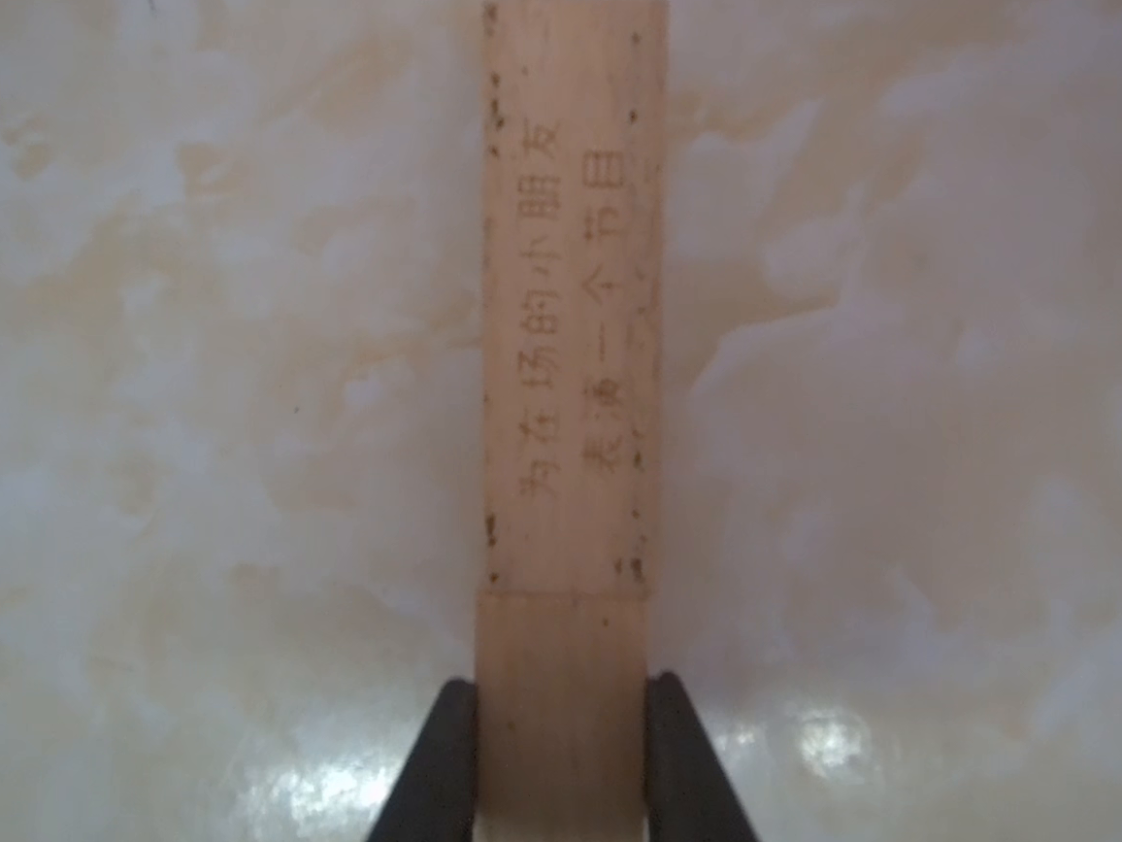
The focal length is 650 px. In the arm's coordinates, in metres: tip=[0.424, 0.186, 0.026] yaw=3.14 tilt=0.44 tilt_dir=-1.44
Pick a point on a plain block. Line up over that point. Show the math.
Plain block: at (560, 633)
Where the gripper would land: (549, 717)
Error right in the image ≈ 0.002 m
Error up in the image ≈ 0.015 m
Image right, in the arm's axes = (cos(yaw), sin(yaw)) = (cos(3.14), sin(3.14)) = (-1.000, 0.002)
Image up, in the arm's axes = (-sin(yaw), cos(yaw)) = (-0.002, -1.000)
Move = error right * image right + error up * image up = 0.002 * (-1.000, 0.002) + 0.015 * (-0.002, -1.000) = (-0.002, -0.015) m
Goal = tip + move = (0.424, 0.186) + (-0.002, -0.015) = (0.422, 0.171) m
Distance to move = sqrt((-0.002)^2 + (-0.015)^2) = 0.015 m
Already lined up (within 0.02 m)? 0.015 < 0.02, so yes
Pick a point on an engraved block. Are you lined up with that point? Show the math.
Engraved block: at (569, 285)
Where the gripper would land: (549, 717)
Error right in the image ≈ 0.003 m
Error up in the image ≈ 0.059 m
Image right, in the arm's axes = (cos(yaw), sin(yaw)) = (cos(3.14), sin(3.14)) = (-1.000, 0.002)
Image up, in the arm's axes = (-sin(yaw), cos(yaw)) = (-0.002, -1.000)
Move = error right * image right + error up * image up = 0.003 * (-1.000, 0.002) + 0.059 * (-0.002, -1.000) = (-0.003, -0.059) m
Goal = tip + move = (0.424, 0.186) + (-0.003, -0.059) = (0.421, 0.127) m
Distance to move = sqrt((-0.003)^2 + (-0.059)^2) = 0.059 m
Lined up (within 0.02 m)? 0.059 >= 0.02, so no
